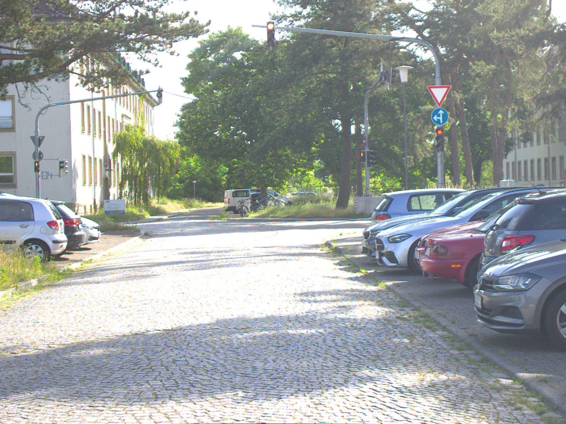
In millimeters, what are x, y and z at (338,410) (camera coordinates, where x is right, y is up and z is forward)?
(383, -1357, 8333)

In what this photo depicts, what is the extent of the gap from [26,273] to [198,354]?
10.6 m

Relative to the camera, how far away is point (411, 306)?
54.8ft

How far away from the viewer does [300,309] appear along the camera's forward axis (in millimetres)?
15609

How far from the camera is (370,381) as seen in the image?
32.1 ft

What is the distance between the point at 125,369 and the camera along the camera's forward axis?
1018 centimetres

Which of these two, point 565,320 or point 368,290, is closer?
point 565,320

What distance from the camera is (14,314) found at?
16048 millimetres

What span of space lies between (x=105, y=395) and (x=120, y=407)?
51cm

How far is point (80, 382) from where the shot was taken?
9716 mm

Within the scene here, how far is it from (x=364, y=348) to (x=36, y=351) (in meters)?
3.22

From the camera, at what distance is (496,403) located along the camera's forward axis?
9.13 m

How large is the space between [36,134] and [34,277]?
5462cm

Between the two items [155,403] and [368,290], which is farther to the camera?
[368,290]

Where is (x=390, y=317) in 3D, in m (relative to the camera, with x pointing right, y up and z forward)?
(1.31, -1.29, 14.85)

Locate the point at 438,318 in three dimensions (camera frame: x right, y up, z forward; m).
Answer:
(1.91, -1.29, 14.86)

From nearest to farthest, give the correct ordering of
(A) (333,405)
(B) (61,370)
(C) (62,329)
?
(A) (333,405), (B) (61,370), (C) (62,329)

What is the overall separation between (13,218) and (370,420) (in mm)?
18834

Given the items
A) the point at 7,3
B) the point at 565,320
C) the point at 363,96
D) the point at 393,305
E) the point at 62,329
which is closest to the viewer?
the point at 565,320

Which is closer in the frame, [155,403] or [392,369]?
[155,403]

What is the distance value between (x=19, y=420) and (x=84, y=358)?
10.1 feet

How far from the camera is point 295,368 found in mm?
10323

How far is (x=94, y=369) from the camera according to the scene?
10.5 m
